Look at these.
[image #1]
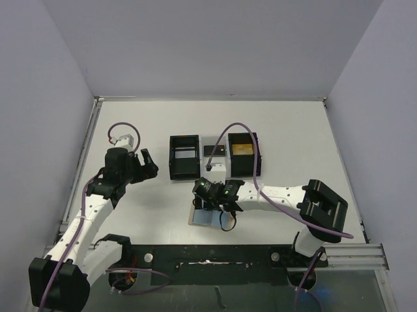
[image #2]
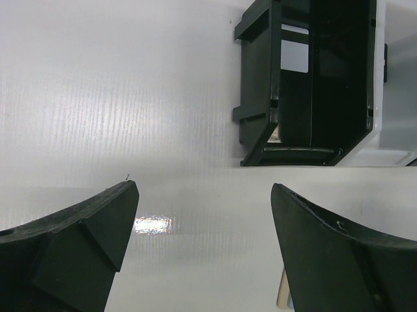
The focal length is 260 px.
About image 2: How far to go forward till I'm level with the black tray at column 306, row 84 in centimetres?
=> 18.8 cm
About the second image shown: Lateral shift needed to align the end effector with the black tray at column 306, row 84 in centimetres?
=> right: 12.0 cm
